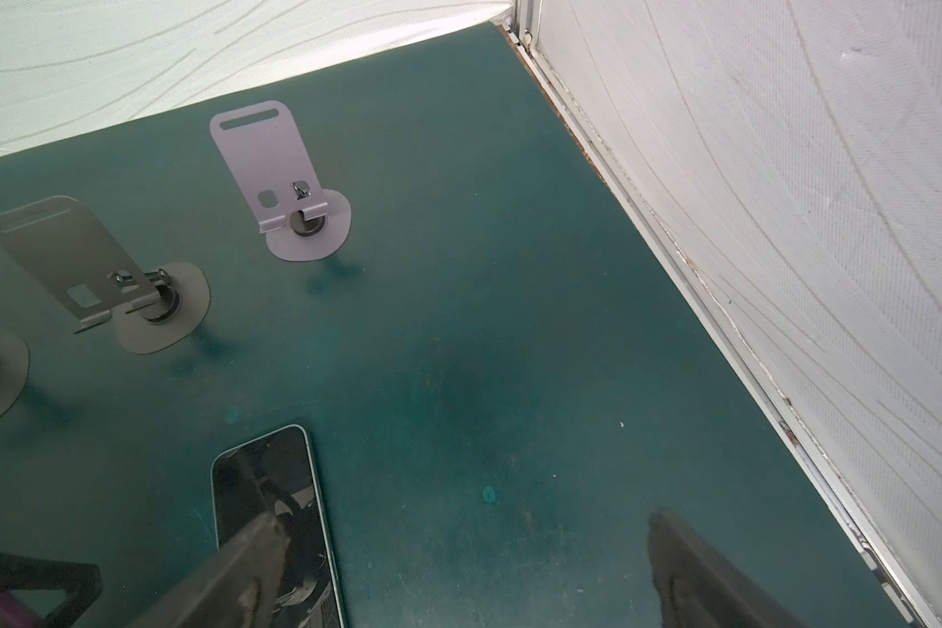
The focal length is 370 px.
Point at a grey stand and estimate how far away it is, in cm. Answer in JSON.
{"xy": [301, 213], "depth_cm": 33.1}
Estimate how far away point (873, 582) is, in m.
0.235
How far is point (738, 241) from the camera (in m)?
0.327
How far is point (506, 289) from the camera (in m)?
0.333
